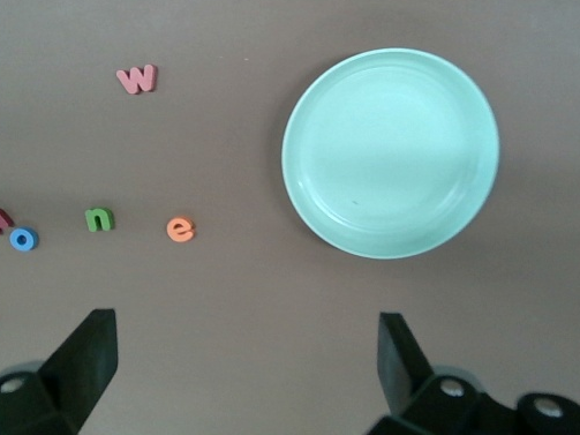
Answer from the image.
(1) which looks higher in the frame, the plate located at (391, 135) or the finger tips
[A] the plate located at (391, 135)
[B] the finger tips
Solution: [A]
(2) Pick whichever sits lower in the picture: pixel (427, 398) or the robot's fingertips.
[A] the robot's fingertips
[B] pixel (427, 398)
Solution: [B]
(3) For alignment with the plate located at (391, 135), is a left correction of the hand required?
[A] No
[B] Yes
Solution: [A]
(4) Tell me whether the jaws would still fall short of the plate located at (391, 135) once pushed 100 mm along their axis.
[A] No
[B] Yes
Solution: [B]
